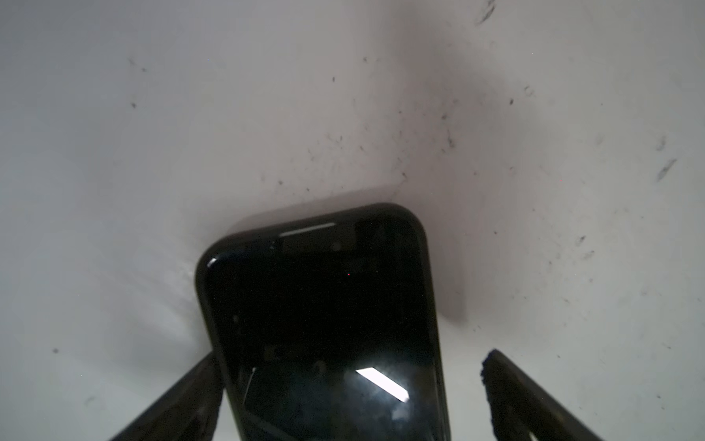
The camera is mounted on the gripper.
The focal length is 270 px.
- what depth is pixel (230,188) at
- roughly 8.6 centimetres
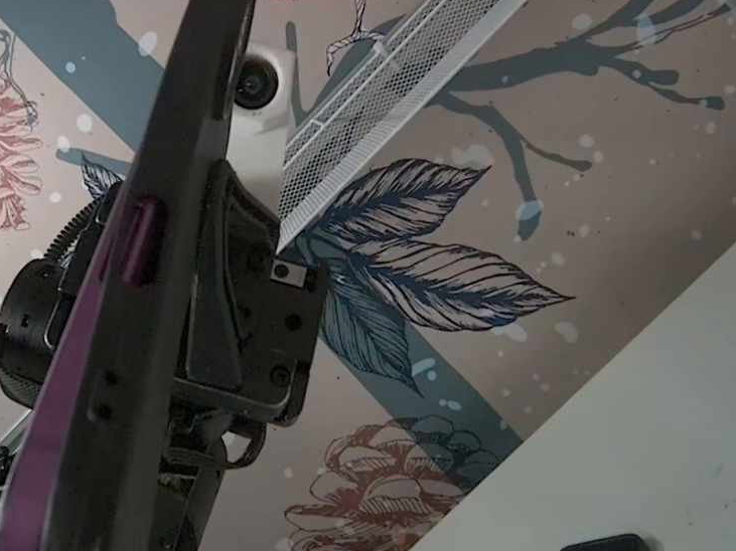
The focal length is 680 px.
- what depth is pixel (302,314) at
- roughly 26.5 centimetres
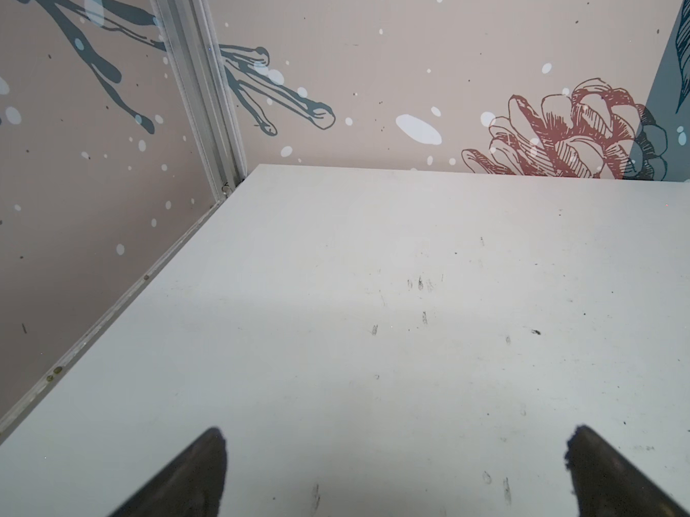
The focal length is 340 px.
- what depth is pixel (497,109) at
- roughly 41.1 centimetres
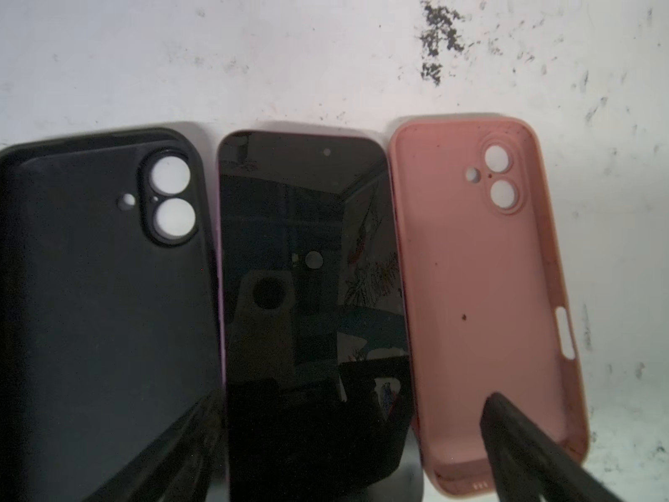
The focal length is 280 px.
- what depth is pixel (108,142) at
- roughly 12.0 centimetres
